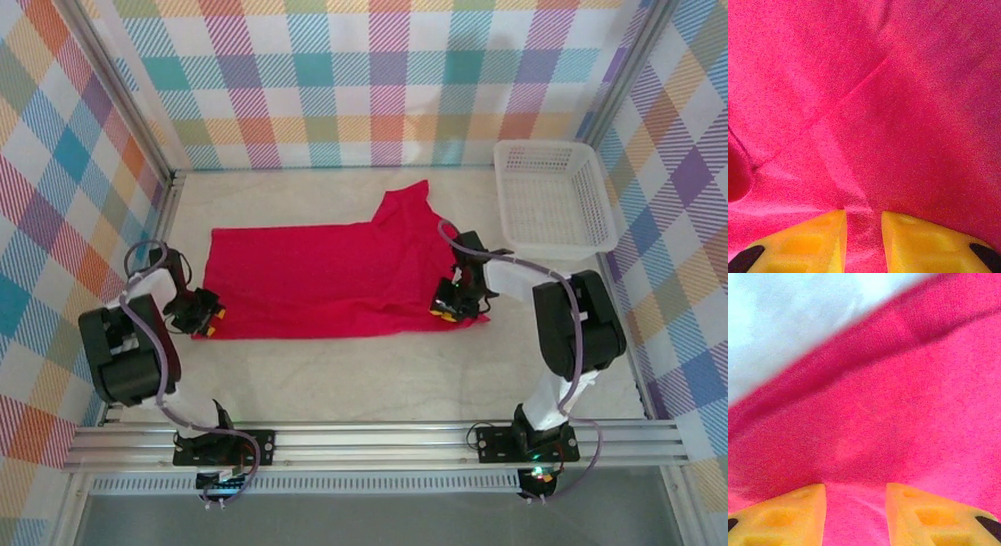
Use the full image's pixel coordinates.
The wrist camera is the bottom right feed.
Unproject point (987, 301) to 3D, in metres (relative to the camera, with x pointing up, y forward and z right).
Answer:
(0.036, 0.075, 0.040)

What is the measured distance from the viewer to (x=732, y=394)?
0.225 feet

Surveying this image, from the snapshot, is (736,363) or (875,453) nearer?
(736,363)

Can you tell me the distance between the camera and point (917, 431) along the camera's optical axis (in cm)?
9.2

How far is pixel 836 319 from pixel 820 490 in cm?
5.9

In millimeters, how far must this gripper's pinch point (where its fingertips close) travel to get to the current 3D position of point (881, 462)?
17

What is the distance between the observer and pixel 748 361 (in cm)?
6.5

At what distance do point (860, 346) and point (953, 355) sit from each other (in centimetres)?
3.4

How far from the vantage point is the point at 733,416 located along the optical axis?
72 millimetres

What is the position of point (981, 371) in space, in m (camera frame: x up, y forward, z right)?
(0.015, 0.087, 0.045)

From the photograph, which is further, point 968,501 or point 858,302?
point 968,501

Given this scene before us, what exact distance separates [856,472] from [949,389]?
0.05m

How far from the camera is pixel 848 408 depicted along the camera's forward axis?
0.08 m

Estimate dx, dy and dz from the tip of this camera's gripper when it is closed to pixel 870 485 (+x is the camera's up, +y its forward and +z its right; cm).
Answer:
(0.2, 0.6, 0.6)

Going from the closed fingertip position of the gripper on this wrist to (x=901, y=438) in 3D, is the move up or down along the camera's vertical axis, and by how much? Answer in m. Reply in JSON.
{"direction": "up", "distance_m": 0.024}

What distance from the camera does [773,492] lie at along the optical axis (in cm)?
8.8

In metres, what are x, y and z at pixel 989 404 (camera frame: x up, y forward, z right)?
(0.002, 0.096, 0.053)

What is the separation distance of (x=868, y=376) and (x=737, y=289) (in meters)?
0.04

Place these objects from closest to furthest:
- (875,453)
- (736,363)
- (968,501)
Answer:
(736,363)
(875,453)
(968,501)

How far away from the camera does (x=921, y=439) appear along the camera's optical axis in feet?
0.31

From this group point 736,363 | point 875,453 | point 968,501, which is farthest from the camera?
point 968,501

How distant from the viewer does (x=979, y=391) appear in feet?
0.30

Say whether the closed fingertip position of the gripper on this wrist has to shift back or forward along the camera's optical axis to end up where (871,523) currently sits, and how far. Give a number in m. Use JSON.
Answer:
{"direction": "forward", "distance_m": 0.021}

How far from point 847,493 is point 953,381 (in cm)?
6.4

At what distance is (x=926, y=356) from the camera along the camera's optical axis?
7.9cm

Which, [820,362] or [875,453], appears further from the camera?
[875,453]

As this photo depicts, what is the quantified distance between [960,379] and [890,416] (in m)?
0.03
